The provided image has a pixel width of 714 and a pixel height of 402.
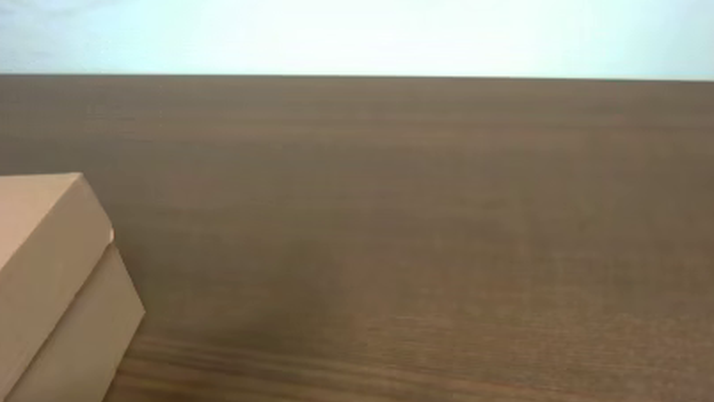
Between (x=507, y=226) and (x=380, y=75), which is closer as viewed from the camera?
(x=507, y=226)

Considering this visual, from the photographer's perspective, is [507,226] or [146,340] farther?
[507,226]

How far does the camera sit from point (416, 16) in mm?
586

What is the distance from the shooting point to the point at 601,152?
466 mm

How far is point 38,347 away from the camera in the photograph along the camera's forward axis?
255 mm

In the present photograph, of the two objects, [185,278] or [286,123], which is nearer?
[185,278]

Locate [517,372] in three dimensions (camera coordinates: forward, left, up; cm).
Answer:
(29.1, -8.4, -8.9)

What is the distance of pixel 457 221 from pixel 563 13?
277 mm

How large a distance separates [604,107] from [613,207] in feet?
0.535

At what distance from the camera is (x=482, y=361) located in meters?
0.299

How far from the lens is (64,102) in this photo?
0.639 metres

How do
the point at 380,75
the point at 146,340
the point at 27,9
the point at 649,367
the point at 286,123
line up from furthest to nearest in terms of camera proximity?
the point at 27,9 → the point at 380,75 → the point at 286,123 → the point at 146,340 → the point at 649,367

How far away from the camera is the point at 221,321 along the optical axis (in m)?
0.344

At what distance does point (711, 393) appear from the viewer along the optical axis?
269mm

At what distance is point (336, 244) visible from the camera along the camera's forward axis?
1.295 feet

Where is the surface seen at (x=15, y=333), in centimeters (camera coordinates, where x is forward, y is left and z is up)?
(24.3, 14.1, -5.5)

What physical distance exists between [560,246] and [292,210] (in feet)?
0.633

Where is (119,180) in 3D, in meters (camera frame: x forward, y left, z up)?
(0.492, 0.196, 0.016)

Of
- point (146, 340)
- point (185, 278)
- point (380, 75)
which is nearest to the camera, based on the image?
point (146, 340)

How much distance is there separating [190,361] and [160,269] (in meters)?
0.091

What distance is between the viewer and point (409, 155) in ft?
1.595

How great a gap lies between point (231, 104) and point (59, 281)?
355 mm

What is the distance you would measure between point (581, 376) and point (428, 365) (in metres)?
0.079
